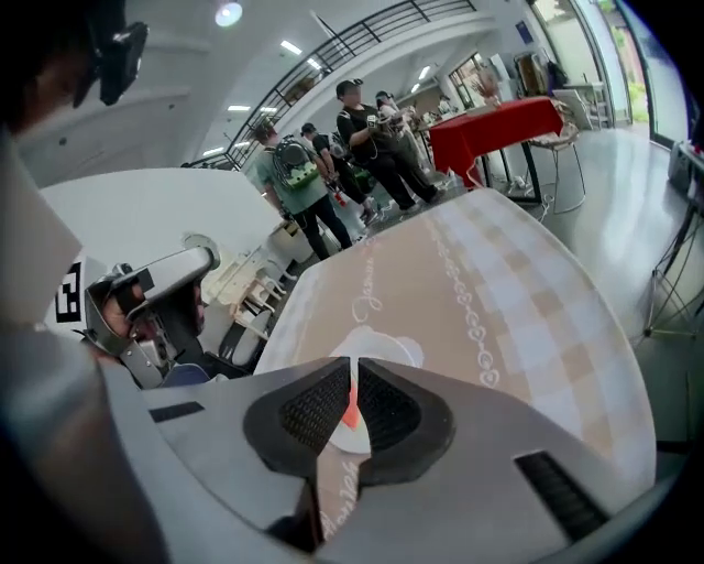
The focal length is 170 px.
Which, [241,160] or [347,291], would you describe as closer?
[347,291]

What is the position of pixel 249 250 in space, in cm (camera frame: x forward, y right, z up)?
(226.1, -159.1, 40.2)

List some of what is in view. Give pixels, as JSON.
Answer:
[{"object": "wedge", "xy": [349, 414]}]

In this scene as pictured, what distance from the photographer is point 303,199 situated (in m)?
1.440

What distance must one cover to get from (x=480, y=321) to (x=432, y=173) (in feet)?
9.686

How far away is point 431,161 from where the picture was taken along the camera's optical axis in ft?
8.718

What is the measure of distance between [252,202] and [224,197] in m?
0.507

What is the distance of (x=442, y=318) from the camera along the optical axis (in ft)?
0.639

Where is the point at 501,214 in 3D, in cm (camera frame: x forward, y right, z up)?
(22.9, 26.2, 11.2)

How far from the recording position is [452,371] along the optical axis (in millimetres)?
148

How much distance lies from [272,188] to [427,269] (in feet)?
5.319

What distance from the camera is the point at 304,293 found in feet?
1.559

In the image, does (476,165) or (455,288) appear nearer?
(455,288)

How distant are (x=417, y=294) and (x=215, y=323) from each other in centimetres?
138.0

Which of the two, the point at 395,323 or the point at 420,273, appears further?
the point at 420,273

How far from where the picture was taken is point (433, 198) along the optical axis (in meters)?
1.724

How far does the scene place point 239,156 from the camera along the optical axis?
3.888m

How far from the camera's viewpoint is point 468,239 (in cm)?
24.8
